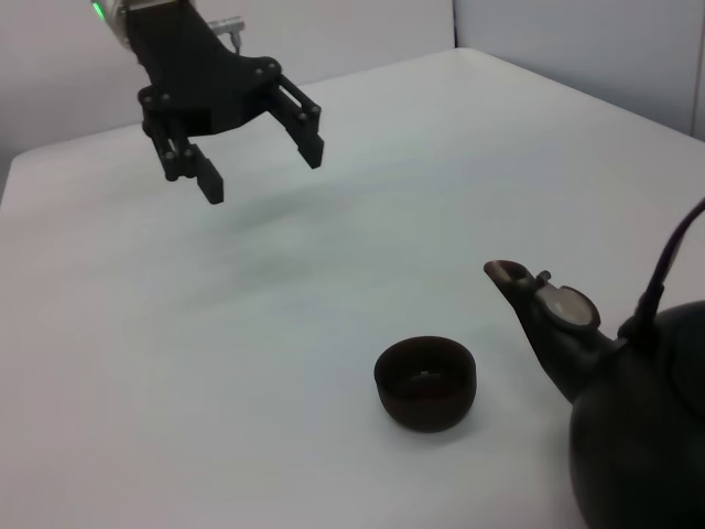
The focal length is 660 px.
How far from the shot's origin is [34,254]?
0.557m

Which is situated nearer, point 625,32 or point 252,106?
point 252,106

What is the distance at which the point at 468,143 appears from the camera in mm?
640

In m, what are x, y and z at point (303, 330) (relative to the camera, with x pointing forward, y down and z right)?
(0.421, 0.041, -0.036)

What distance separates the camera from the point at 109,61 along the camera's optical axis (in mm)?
784

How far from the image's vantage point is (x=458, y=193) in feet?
1.818

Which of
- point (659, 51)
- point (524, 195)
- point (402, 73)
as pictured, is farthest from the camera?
point (402, 73)

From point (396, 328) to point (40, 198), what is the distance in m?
0.429

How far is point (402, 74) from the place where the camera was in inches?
33.85

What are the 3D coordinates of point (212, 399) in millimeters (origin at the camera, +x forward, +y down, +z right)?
(376, 75, -83)

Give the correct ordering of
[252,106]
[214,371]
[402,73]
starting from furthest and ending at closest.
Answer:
[402,73] > [252,106] > [214,371]

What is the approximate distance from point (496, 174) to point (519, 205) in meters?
0.060

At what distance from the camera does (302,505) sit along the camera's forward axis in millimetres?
307

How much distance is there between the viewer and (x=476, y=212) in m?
0.522

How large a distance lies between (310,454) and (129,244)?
0.297 m

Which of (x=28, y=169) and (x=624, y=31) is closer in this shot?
(x=624, y=31)

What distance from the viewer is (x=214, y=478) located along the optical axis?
327mm

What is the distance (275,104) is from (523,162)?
242 mm

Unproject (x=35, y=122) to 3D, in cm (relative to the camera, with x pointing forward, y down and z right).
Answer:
(79.0, -16.8, -38.0)

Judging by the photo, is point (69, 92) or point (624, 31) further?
point (69, 92)

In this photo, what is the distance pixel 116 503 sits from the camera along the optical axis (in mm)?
322

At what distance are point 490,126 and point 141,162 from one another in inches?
14.32

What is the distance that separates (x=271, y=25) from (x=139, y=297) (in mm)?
472
